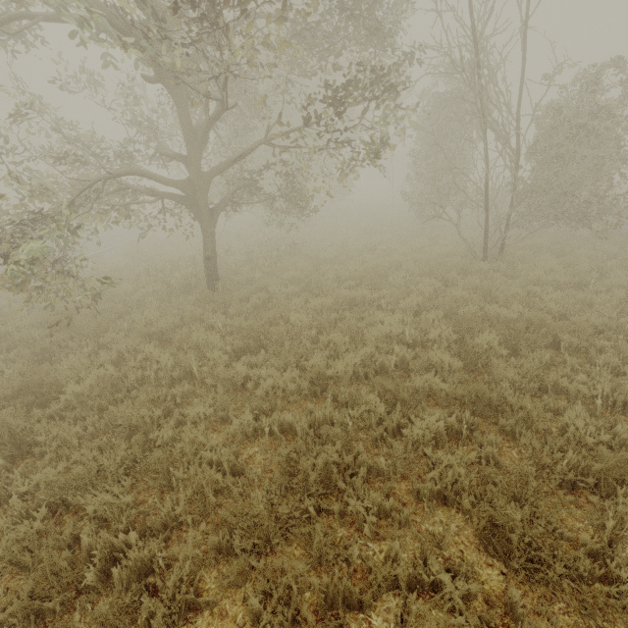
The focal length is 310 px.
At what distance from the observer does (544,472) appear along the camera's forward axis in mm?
3158

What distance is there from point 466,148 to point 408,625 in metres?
16.2

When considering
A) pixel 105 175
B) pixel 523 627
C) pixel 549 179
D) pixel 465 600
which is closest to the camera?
pixel 523 627

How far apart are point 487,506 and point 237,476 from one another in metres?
2.62

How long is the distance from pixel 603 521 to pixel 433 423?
173 centimetres

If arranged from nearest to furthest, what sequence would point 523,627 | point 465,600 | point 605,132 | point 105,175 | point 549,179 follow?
point 523,627 < point 465,600 < point 105,175 < point 549,179 < point 605,132

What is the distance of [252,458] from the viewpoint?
4.18 metres

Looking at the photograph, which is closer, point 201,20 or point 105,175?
point 201,20

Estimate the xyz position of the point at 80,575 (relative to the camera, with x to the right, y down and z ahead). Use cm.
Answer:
(-226, 254, 305)

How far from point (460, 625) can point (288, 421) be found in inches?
106

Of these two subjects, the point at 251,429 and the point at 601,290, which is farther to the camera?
the point at 601,290

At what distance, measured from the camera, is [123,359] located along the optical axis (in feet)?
22.3

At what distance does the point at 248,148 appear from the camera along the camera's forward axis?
805 centimetres

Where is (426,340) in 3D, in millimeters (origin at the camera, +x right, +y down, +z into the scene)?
(2277, 547, 6363)

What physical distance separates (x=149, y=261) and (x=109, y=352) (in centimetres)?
792

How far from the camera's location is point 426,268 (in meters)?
9.96

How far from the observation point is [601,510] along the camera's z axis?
323 cm

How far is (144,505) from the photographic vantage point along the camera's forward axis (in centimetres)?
367

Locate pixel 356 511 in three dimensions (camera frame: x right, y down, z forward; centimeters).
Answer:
(43, 199, 316)

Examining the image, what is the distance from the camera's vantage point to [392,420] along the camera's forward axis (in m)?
4.32

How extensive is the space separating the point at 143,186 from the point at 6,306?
5671mm

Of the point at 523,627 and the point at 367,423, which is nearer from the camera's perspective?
the point at 523,627

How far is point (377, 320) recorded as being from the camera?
717cm
